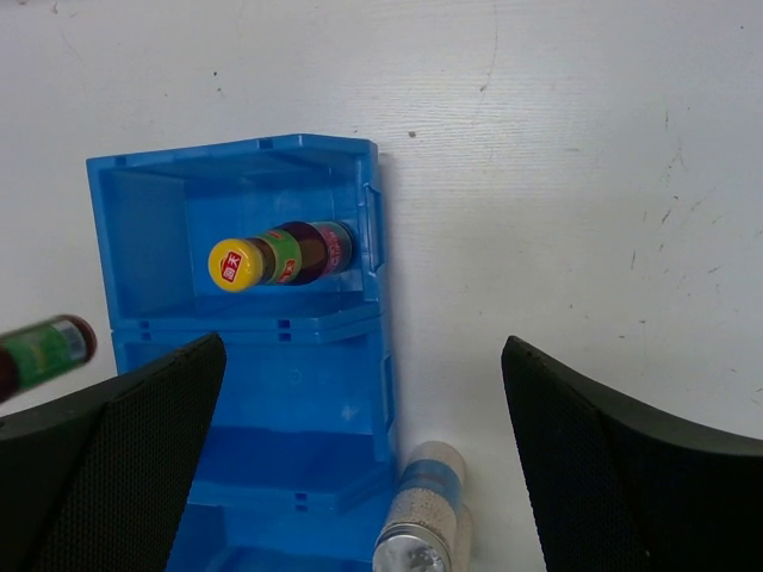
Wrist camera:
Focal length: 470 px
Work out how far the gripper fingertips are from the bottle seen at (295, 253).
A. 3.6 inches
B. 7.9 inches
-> B
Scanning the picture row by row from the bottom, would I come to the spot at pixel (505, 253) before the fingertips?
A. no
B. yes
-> A
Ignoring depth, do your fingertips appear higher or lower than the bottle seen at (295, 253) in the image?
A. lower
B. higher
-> A
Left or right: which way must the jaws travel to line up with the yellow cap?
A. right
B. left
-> B
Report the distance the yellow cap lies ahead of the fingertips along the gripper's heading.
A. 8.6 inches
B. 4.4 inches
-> B
